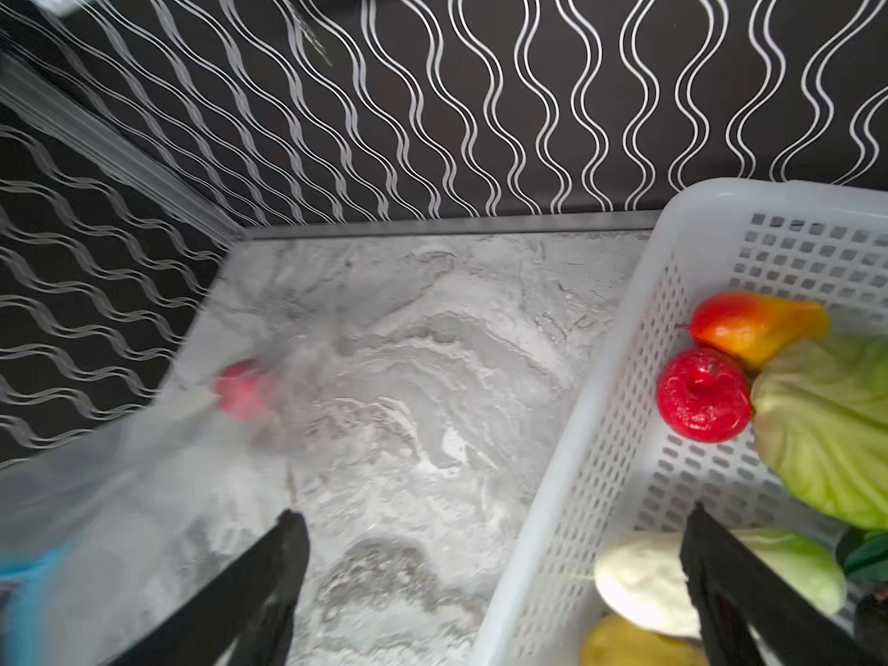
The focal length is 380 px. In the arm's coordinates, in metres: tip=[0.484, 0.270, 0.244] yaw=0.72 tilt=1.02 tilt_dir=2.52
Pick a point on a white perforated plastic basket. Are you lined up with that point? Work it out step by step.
White perforated plastic basket: at (564, 458)
Going straight down, the gripper lands at: (584, 539)
Gap right in the image: about 0.000 m
Gap up in the image: about 0.037 m
Image right, in the arm's axes = (cos(yaw), sin(yaw)) = (cos(0.72), sin(0.72)) = (0.752, 0.659)
Image up, in the arm's axes = (-sin(yaw), cos(yaw)) = (-0.659, 0.752)
Move = gap right * image right + gap up * image up = 0.000 * (0.752, 0.659) + 0.037 * (-0.659, 0.752) = (-0.024, 0.028) m
Target = tip + move = (0.484, 0.270) + (-0.024, 0.028) = (0.460, 0.298) m
Distance to move = sqrt((-0.024)^2 + 0.028^2) = 0.037 m
Lined up (within 0.02 m)? 0.037 >= 0.02, so no
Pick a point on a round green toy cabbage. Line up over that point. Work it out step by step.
Round green toy cabbage: at (869, 423)
Going straight down, the gripper lands at: (584, 539)
Gap right in the image: about 0.149 m
Gap up in the image: about 0.045 m
Image right, in the arm's axes = (cos(yaw), sin(yaw)) = (cos(0.72), sin(0.72)) = (0.752, 0.659)
Image up, in the arm's axes = (-sin(yaw), cos(yaw)) = (-0.659, 0.752)
Move = gap right * image right + gap up * image up = 0.149 * (0.752, 0.659) + 0.045 * (-0.659, 0.752) = (0.082, 0.132) m
Target = tip + move = (0.484, 0.270) + (0.082, 0.132) = (0.566, 0.402) m
Distance to move = sqrt(0.082^2 + 0.132^2) = 0.155 m
Lined up already (within 0.02 m)? 0.155 >= 0.02, so no
